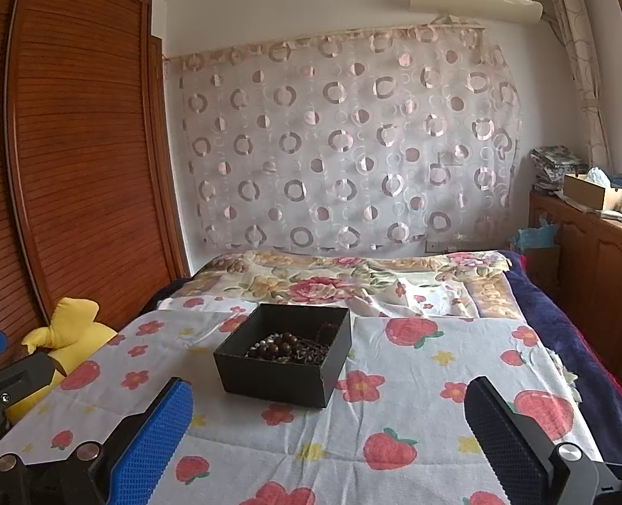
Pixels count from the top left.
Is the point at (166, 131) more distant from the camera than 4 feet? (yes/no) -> yes
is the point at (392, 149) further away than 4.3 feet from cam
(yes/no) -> yes
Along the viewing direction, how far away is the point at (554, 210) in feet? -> 5 feet
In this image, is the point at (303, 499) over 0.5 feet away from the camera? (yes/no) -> yes
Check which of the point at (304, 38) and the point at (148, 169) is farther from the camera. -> the point at (304, 38)
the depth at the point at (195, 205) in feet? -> 8 feet
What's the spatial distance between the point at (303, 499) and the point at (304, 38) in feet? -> 8 feet
